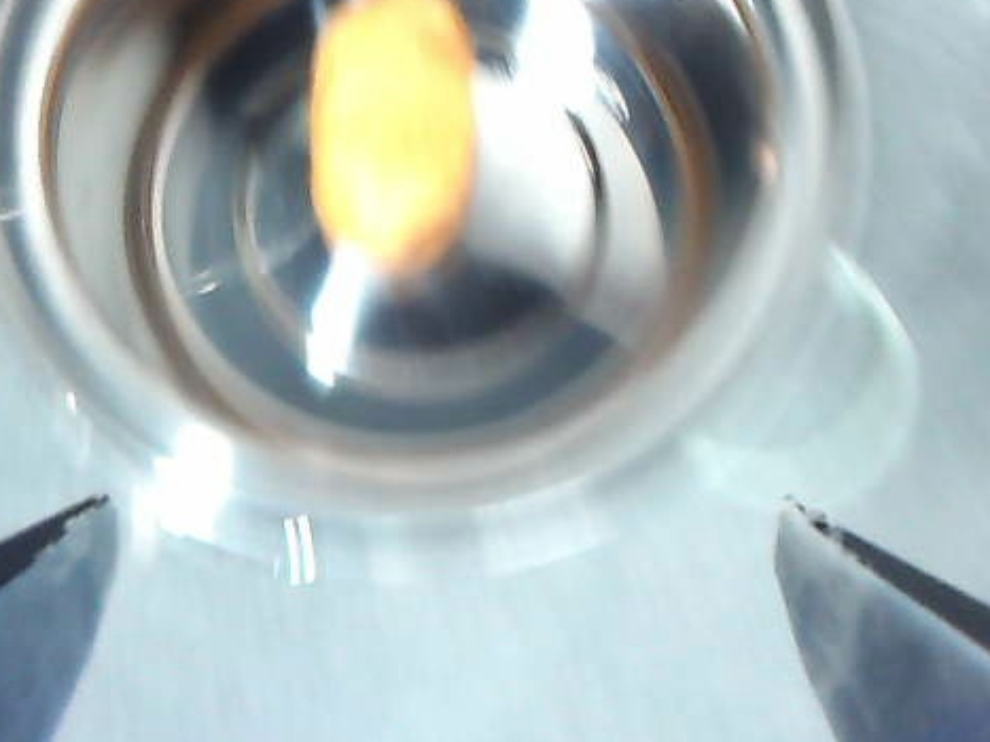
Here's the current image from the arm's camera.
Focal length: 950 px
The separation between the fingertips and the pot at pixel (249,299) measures twenty-three centimetres.
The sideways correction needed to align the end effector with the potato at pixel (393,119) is two centimetres left.
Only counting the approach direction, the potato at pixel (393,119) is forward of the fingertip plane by seventeen centimetres.
